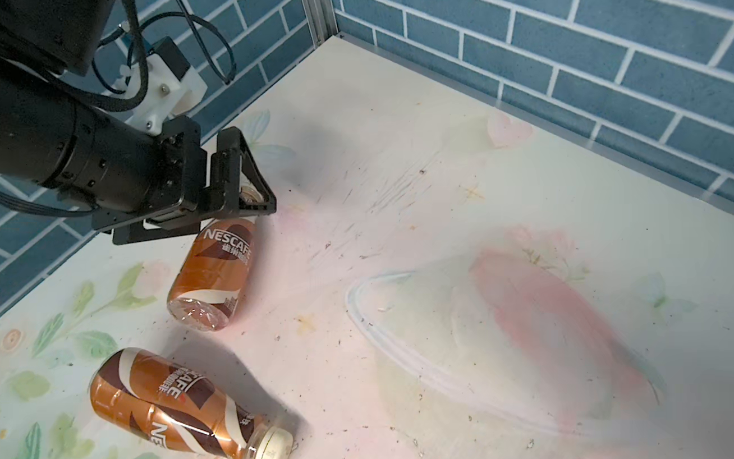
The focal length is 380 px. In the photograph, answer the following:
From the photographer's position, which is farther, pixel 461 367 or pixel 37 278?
pixel 37 278

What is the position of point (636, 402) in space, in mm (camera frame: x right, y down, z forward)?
(215, 130, 293)

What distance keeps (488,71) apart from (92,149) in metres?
0.439

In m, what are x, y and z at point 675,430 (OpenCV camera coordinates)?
(0.237, 0.144, 0.278)

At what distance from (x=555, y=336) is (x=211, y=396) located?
11.79 inches

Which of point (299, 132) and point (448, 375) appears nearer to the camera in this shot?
point (448, 375)

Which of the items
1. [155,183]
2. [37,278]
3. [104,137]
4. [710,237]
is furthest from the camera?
[37,278]

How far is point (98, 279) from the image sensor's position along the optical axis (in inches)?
17.08

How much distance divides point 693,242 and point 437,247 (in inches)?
9.25

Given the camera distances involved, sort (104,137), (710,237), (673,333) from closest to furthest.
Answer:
(104,137)
(673,333)
(710,237)

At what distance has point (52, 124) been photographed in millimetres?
196

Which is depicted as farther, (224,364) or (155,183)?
(224,364)

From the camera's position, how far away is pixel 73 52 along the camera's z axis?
0.588ft

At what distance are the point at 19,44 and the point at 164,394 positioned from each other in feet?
0.763

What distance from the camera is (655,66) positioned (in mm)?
364

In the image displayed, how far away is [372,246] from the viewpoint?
1.328 ft

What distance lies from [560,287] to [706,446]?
148 mm

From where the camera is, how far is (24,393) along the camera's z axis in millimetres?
371

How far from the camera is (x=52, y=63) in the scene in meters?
0.177

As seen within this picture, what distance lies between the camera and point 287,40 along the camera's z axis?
62.3 centimetres

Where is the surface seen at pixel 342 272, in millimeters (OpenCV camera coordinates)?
(-26, 44, 393)

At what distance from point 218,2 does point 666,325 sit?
606 mm

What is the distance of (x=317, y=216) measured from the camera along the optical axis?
1.430 feet
